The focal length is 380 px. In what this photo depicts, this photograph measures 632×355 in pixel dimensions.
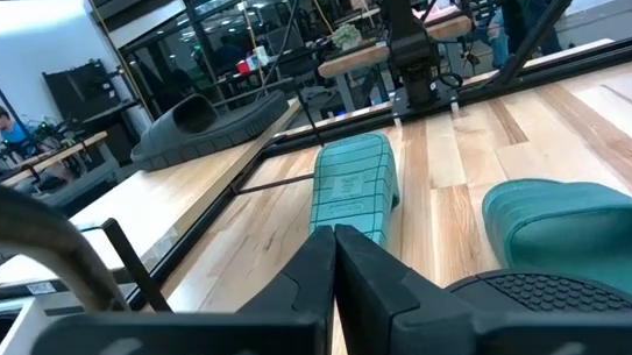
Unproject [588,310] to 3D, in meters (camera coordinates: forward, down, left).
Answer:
(0.186, 0.064, -0.132)

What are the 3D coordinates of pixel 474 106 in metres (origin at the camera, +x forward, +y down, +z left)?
(0.701, -0.130, -0.290)

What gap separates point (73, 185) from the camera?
10.425 ft

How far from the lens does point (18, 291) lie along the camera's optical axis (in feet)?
0.90

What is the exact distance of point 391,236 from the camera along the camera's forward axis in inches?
16.84

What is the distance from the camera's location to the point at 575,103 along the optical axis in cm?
56.5

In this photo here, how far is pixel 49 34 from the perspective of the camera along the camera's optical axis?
3.69 m

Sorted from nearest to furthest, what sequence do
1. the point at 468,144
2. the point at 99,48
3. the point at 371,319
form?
the point at 371,319
the point at 468,144
the point at 99,48

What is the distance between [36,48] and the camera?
3.58 meters

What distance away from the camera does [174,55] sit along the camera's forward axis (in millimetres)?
4151

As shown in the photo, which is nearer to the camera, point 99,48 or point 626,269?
point 626,269

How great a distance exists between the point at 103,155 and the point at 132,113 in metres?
0.73

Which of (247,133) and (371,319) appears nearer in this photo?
(371,319)

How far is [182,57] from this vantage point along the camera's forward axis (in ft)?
13.64

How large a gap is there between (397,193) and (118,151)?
3967 mm

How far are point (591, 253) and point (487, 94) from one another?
497 mm

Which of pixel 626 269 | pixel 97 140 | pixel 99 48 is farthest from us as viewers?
pixel 99 48

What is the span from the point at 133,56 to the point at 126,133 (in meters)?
0.91

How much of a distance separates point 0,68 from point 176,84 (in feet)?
5.20

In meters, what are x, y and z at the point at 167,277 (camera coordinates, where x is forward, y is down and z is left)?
(0.525, 0.142, 0.212)

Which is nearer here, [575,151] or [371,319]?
[371,319]

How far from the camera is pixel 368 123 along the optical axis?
0.80 m

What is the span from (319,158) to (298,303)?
46.2cm
